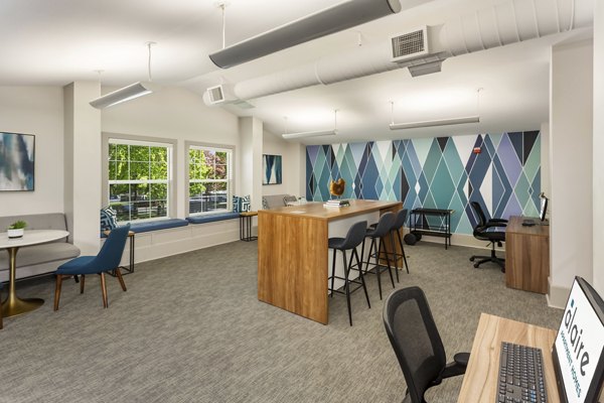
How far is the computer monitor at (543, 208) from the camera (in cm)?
453.7
